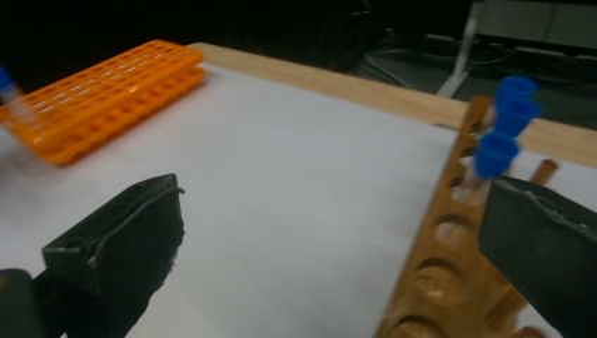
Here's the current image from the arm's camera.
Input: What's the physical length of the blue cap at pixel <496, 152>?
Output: close to 2 cm
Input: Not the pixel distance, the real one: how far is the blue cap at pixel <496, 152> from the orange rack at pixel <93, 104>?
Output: Roughly 41 cm.
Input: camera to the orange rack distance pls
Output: The orange rack sits about 36 cm away.
